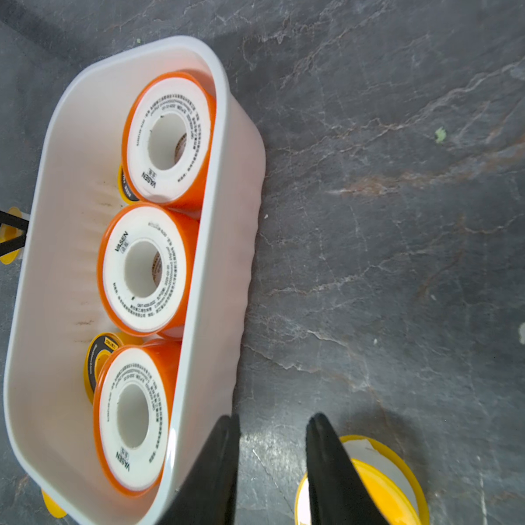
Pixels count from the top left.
- side shift to align with the orange spool near (135, 387): left 7.8 centimeters
- side shift to align with the white storage box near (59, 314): left 16.5 centimeters
- side shift to align with the round all-yellow spool near (389, 498): right 4.9 centimeters
- the round all-yellow spool near (389, 498) offset from the gripper tips along pointing direction: 0.7 centimeters
- the orange spool near (135, 387) axial distance ahead of gripper: 5.7 centimeters
- the round all-yellow spool near (389, 498) vertical alignment error from the gripper's centerline, hand camera: down 5.1 centimeters
